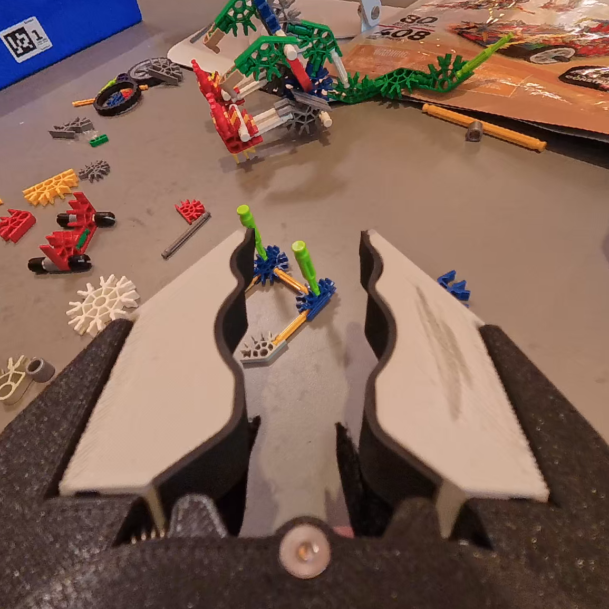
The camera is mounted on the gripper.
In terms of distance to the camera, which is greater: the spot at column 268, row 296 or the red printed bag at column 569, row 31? The red printed bag at column 569, row 31
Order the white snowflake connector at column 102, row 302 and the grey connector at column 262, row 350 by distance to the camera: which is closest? The grey connector
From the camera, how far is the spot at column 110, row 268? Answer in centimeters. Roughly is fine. ~26cm
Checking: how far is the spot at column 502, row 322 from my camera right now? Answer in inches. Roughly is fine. ~8in
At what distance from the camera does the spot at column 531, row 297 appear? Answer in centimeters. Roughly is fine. ~20cm
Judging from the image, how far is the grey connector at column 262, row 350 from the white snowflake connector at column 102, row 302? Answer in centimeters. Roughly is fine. ~10cm
